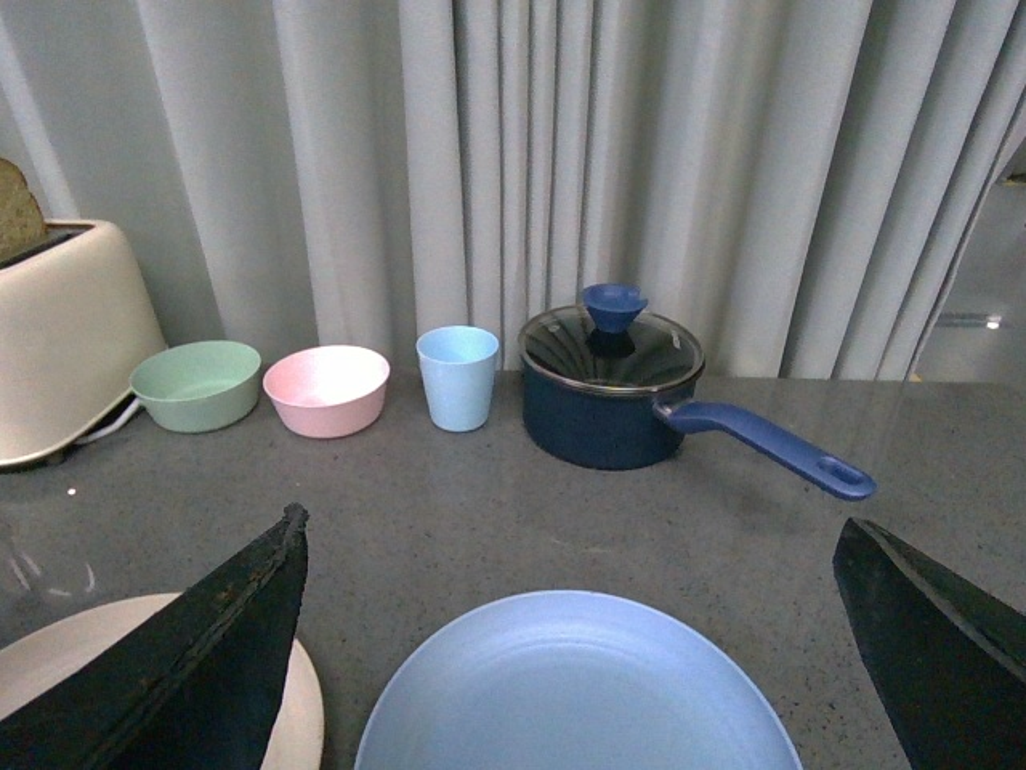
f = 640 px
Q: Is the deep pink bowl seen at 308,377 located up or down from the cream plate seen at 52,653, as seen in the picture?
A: up
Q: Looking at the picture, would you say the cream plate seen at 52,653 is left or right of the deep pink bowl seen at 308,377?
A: left
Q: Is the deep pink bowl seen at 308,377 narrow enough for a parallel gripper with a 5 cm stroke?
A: no
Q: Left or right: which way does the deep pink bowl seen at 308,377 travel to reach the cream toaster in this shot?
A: left
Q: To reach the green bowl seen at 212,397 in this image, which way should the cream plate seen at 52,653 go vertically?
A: up
